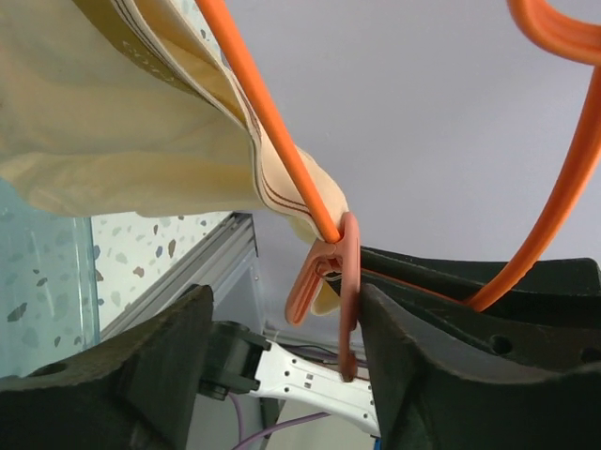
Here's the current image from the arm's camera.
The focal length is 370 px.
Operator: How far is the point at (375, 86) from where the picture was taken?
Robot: 21.1 inches.
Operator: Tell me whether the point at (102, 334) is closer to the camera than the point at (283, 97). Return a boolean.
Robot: True
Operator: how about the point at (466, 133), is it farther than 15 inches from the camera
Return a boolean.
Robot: True
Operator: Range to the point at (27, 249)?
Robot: 12.8 inches.
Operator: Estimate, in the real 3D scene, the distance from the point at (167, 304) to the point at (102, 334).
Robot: 4.3 inches.
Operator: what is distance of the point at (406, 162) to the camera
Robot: 22.5 inches.
